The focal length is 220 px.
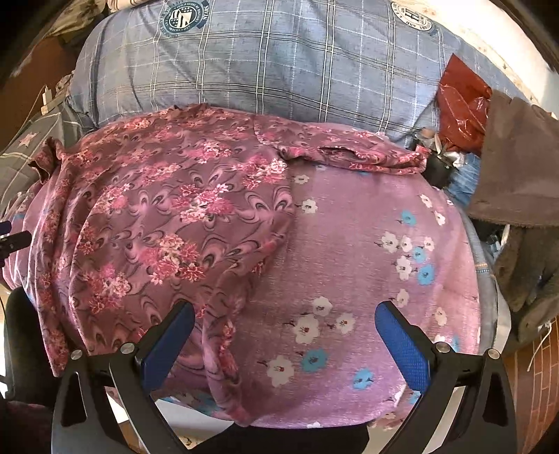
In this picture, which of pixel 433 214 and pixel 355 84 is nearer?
pixel 433 214

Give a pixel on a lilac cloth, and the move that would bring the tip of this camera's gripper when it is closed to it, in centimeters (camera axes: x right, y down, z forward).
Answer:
(353, 251), offset (7.0, -2.2, 8.0)

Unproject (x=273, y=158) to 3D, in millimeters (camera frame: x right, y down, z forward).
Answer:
(-12, -101, 262)

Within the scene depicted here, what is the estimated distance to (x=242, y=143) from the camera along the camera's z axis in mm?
302

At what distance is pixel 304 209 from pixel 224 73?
1.356 feet

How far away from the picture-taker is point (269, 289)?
18.3 cm

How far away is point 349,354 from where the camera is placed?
0.531ft

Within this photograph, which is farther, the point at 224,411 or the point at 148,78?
the point at 148,78

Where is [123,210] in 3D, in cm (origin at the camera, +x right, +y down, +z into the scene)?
(-20.0, -3.4, 21.3)

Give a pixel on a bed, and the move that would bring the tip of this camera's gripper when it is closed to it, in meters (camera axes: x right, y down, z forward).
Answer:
(266, 66), offset (-0.039, -0.420, 0.238)

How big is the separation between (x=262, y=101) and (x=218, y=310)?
1.524 ft

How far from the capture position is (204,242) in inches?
7.84

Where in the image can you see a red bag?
(461, 105)

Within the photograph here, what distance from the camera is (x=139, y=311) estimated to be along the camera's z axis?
0.158 metres

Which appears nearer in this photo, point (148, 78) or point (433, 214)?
point (433, 214)

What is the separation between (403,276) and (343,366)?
112 mm

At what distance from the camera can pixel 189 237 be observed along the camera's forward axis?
20.1 centimetres

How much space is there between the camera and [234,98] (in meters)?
0.417

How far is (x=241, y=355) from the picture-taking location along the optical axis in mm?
157

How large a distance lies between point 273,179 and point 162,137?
24.4 centimetres
